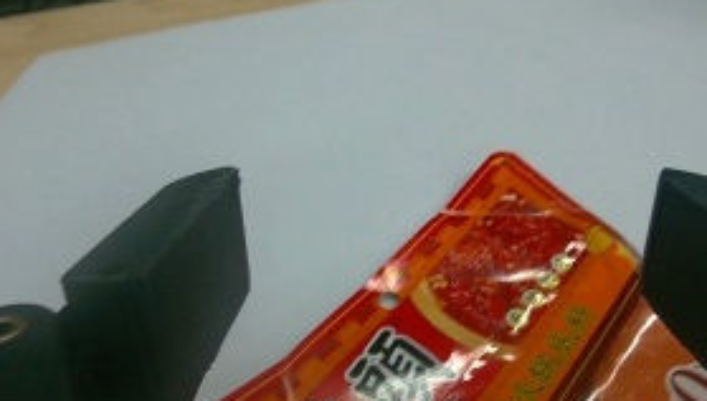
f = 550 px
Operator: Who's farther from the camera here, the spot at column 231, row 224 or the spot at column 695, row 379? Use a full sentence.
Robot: In terms of distance to the camera, between the spot at column 231, row 224 and the spot at column 695, row 379 the larger belongs to the spot at column 695, row 379.
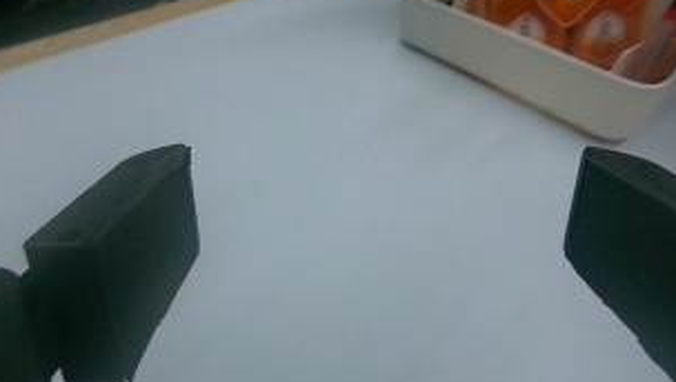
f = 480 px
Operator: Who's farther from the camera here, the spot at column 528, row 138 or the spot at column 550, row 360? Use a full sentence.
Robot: In terms of distance to the camera, between the spot at column 528, row 138 and the spot at column 550, row 360 the larger belongs to the spot at column 528, row 138.
